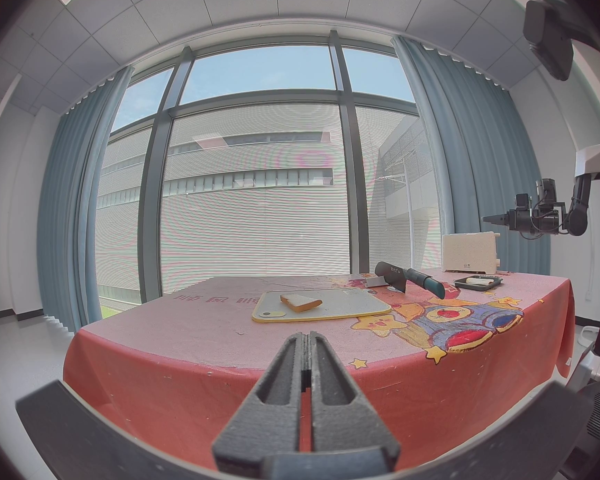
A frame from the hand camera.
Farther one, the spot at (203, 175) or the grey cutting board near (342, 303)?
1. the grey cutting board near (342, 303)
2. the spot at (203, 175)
2. the spot at (203, 175)
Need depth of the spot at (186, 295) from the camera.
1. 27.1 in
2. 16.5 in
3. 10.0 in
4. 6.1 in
2. 16.5 in
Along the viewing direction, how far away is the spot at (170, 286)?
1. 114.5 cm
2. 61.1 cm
1. 114.5 cm
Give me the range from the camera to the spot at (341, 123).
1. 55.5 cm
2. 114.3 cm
2. 114.3 cm
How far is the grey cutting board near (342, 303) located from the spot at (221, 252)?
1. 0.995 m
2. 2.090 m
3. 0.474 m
1. 0.995 m
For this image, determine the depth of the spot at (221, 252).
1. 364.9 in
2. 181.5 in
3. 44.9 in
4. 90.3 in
3. 44.9 in
